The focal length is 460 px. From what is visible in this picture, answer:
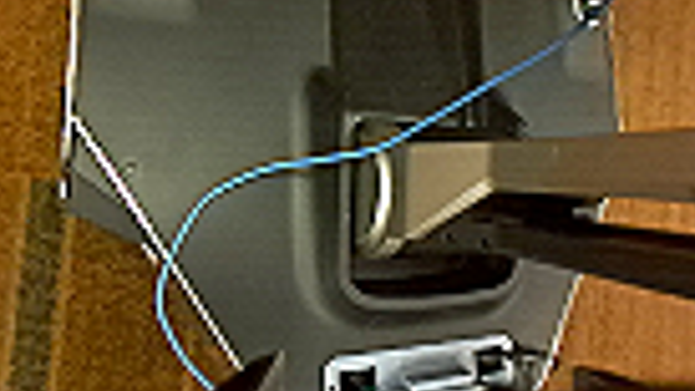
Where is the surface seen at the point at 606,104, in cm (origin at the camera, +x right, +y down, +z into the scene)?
(34.2, -12.1, 60.5)

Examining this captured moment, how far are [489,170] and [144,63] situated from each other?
0.963ft

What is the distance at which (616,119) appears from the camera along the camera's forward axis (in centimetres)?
60.9

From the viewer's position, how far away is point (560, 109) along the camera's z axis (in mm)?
578

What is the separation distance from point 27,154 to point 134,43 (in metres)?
0.350

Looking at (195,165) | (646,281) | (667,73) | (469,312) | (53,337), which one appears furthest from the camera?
(667,73)

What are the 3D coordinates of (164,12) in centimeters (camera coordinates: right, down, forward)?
(-15.8, -15.9, 39.2)

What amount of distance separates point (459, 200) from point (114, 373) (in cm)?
60.0

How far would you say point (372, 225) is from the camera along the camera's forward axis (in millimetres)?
375

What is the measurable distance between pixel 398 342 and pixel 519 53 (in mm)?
368

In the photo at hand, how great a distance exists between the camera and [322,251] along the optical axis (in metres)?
0.412

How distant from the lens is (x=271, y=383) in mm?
116

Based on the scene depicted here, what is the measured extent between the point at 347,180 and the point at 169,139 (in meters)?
0.154

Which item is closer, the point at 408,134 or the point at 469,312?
the point at 408,134

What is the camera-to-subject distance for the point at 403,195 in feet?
1.148

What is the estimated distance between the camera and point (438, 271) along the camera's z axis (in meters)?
0.517

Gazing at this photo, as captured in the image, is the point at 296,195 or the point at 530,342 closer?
the point at 296,195

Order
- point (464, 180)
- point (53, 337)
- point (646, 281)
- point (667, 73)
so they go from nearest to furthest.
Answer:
1. point (646, 281)
2. point (464, 180)
3. point (53, 337)
4. point (667, 73)

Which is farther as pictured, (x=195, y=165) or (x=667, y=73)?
(x=667, y=73)

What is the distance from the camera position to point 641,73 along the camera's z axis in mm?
1064

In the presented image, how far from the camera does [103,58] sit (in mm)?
373

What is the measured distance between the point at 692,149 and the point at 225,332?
345 millimetres

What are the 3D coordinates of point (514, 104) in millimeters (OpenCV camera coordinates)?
(203, -111, 556)
